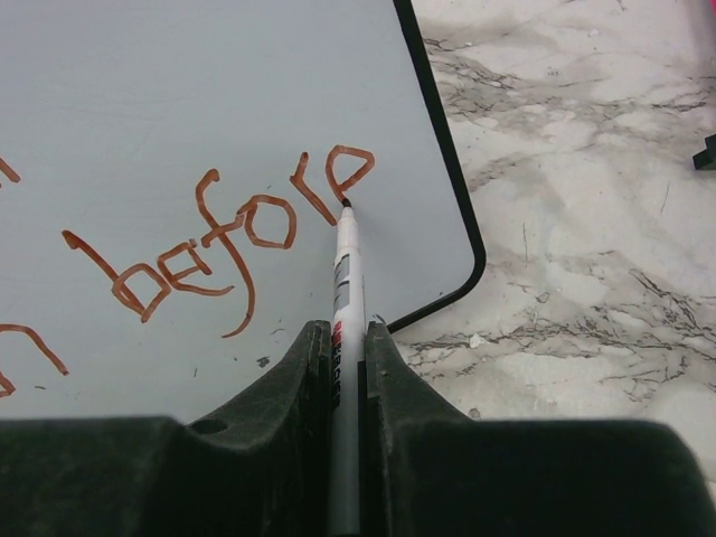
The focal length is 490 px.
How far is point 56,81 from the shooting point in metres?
0.149

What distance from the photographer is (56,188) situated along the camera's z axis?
16.5 cm

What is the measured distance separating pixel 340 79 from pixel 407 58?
0.082 ft

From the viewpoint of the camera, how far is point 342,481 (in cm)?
10.1

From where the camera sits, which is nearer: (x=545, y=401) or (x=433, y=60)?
(x=545, y=401)

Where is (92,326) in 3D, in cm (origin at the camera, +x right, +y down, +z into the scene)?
(-10.6, 2.3, 19.6)

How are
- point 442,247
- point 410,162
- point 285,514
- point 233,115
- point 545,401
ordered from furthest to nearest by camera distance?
1. point 545,401
2. point 442,247
3. point 410,162
4. point 233,115
5. point 285,514

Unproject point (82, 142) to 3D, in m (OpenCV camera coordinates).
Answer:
(-0.090, -0.041, 0.160)

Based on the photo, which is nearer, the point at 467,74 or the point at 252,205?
the point at 252,205

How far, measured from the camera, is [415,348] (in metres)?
0.260

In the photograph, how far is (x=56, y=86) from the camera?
0.491 feet

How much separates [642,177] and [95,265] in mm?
281

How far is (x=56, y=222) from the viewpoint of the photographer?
6.75 inches

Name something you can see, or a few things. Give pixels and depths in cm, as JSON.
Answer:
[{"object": "white marker", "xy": [347, 270], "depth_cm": 16.4}, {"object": "board", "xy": [171, 67], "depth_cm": 15.5}]

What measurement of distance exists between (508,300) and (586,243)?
5.5 centimetres

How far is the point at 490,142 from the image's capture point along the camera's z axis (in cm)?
29.3

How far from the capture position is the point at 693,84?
0.287 metres

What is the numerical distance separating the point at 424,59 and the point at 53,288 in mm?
160
